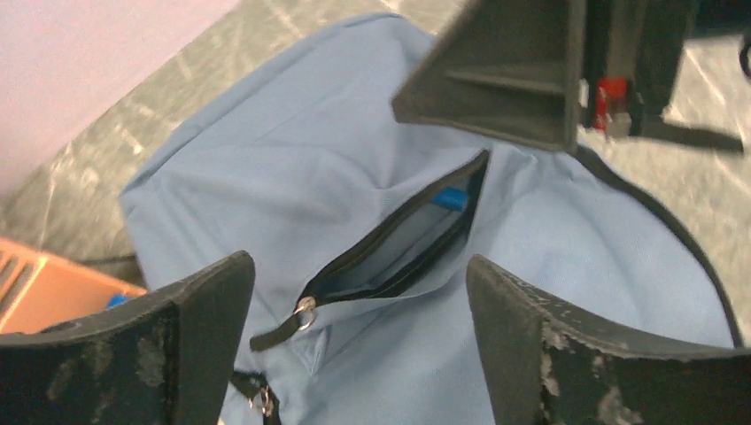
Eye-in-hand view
If the image is rotated 180 degrees, which side of the metal zipper slider near (264, 341) does the black zipper near (399, 282) end up on: left or right?
Left

Cropping in from just one edge, from which edge, top or bottom, would the pocket near (371, 276) survive longer than the metal zipper slider near (264, 341)?
Bottom

Which side of the black zipper near (399, 282) is the metal zipper slider near (264, 341) not on, right or left?
Right

